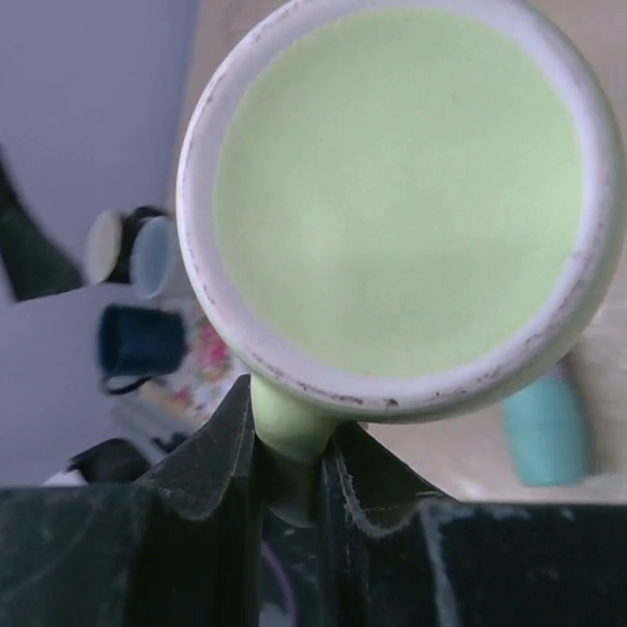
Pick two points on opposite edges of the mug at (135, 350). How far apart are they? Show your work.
Physical span ≈ 10.7 cm
Endpoints: (98, 350), (184, 350)
Span in the image = 184 - 98 = 86 px
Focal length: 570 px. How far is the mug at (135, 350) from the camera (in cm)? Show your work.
Distance = focal length × physical span / span in the image = 570 × 10.7 / 86 = 70.9 cm
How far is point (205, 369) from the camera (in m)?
0.674
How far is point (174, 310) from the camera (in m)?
0.747
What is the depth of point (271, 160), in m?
0.080
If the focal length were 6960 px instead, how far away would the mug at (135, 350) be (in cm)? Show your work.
Distance = focal length × physical span / span in the image = 6960 × 10.7 / 86 = 866.0 cm
